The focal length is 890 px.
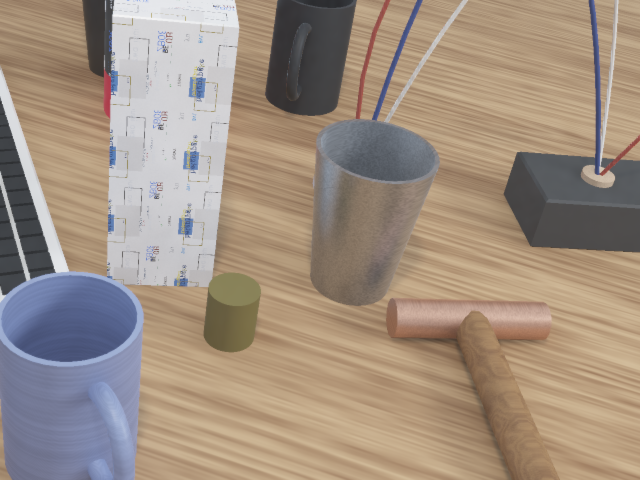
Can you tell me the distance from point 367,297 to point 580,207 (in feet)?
0.659

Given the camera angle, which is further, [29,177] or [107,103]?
[107,103]

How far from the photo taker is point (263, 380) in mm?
554

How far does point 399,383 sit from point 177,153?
20.2cm

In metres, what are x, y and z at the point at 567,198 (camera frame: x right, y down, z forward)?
(0.195, -0.033, 0.703)

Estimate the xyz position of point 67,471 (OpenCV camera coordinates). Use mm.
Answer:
(-126, 116, 446)

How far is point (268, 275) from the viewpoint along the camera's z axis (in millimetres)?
640

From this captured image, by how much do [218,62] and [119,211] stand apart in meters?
0.121

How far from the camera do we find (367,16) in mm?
1081

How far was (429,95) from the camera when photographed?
0.927 metres

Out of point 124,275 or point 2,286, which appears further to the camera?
point 124,275

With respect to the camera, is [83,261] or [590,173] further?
[590,173]

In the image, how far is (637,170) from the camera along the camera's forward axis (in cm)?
76.0

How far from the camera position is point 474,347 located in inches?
22.73

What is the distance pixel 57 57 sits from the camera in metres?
0.866

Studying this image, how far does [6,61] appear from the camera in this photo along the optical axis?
2.764ft

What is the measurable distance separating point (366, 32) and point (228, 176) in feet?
1.241

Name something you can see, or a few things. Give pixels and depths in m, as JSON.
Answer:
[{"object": "cylinder", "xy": [231, 312], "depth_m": 0.550}, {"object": "mug", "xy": [309, 55], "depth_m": 0.812}]
